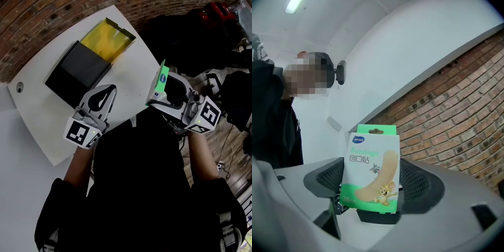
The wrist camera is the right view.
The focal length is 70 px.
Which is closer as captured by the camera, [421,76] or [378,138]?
[378,138]

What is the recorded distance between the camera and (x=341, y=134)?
0.874 meters

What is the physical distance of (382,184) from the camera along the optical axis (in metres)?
0.074

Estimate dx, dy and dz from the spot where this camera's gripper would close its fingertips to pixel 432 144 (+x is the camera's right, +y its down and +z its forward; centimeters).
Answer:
(39.4, 7.5, 34.1)

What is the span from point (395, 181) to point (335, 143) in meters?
0.962

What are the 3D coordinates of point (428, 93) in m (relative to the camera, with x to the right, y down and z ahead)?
(0.388, -0.243, 0.477)

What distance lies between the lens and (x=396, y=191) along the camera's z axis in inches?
2.61

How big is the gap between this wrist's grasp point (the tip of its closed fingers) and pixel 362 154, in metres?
0.023

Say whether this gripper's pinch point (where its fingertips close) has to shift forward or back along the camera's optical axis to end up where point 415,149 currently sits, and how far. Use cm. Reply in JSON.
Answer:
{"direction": "forward", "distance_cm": 41.5}

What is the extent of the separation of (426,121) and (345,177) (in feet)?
1.895

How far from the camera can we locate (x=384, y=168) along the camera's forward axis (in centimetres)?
8.2

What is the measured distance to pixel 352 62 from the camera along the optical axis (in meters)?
1.032

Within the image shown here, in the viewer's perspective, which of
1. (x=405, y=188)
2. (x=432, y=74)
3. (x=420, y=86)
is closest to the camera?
(x=405, y=188)

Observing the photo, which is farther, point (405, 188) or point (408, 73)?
point (408, 73)

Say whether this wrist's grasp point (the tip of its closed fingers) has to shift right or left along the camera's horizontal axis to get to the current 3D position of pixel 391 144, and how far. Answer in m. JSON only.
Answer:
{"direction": "right", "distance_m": 0.032}

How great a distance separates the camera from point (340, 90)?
3.699 ft

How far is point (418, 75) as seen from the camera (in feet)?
1.297

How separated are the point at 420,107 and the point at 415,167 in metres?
0.567

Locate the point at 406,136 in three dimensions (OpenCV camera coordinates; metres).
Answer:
(0.229, 0.086, 0.581)

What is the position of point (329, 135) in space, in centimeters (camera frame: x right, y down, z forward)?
(-62.1, 12.6, 83.0)

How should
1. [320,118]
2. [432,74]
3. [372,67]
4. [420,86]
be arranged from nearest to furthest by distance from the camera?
[432,74], [420,86], [372,67], [320,118]

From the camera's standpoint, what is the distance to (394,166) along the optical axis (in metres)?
0.083

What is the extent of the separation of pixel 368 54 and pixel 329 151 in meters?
1.334

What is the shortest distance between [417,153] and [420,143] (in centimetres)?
7.9

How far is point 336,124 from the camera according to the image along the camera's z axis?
34.03 inches

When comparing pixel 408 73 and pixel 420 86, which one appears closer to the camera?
pixel 408 73

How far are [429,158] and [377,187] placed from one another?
55.1cm
